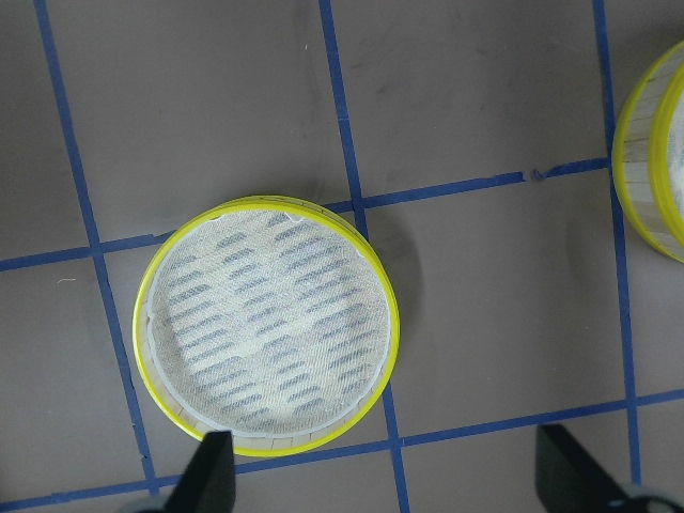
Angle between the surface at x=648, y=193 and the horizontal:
89 degrees
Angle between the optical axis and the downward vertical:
9 degrees
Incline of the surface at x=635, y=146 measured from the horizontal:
87 degrees
